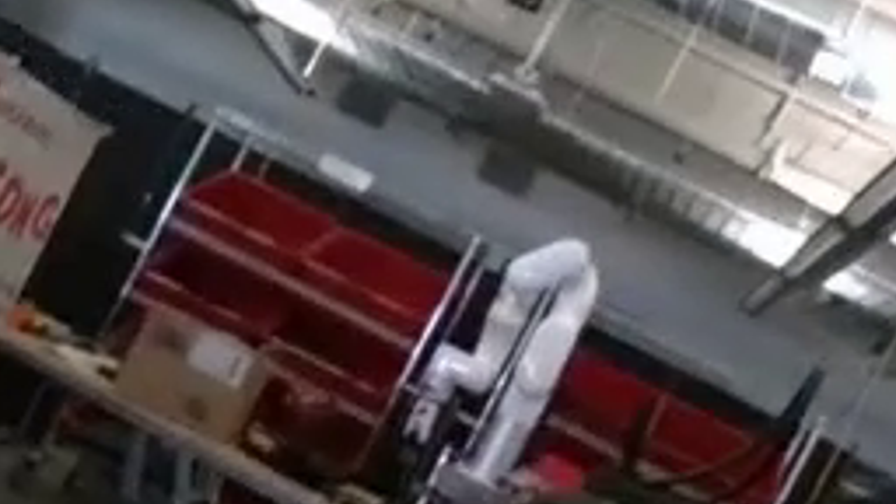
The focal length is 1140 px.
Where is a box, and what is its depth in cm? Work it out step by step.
Position in the image: (197, 372)
Opposite edges: (135, 344), (254, 404)
Size in pixels = √((254 − 135)² + (404 − 344)²) = 133 px
True size ≈ 36.8 cm
Depth = focal length × true size / size in pixels = 1140 × 36.8 / 133 = 315.4 cm
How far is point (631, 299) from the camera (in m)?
5.275
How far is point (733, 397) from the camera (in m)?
5.227
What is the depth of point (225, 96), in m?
5.332
